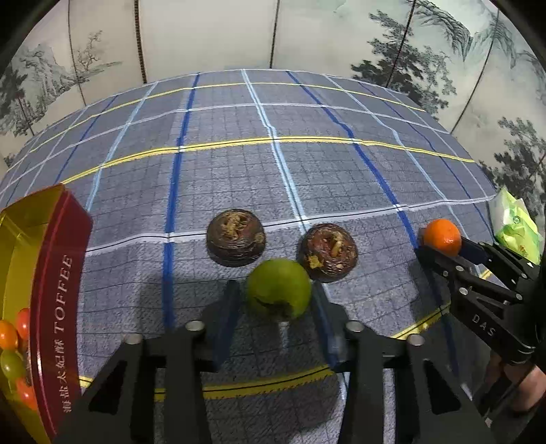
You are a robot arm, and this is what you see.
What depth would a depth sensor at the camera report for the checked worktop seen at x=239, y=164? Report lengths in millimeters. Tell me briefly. The depth of the checked worktop seen at x=239, y=164 is 193 mm.
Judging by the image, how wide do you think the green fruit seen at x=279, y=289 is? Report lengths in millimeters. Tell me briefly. The true width of the green fruit seen at x=279, y=289 is 35 mm.
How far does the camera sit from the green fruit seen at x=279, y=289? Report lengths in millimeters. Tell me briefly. In this image, the depth of the green fruit seen at x=279, y=289 is roughly 102 mm.
